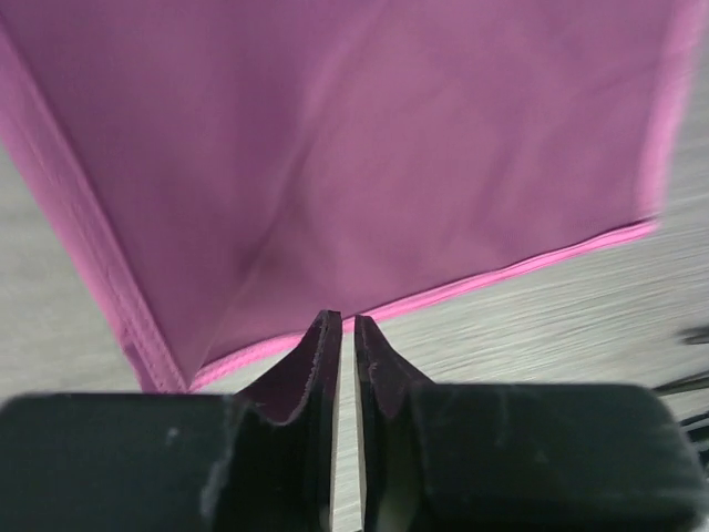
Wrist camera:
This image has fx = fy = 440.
Which of the spot at x=160, y=85 and the spot at x=462, y=144 is at the front, depth-wise?
spot at x=160, y=85
distance camera the spot at x=494, y=49
[cm] Digits only.
15.4
Report the depth value at the spot at x=275, y=319. [cm] Digits only.
17.8
the depth at the spot at x=643, y=105, in cm? Digits only.
18.7
What depth does the camera see the spot at x=94, y=81 at, in cm? Digits only.
12.0
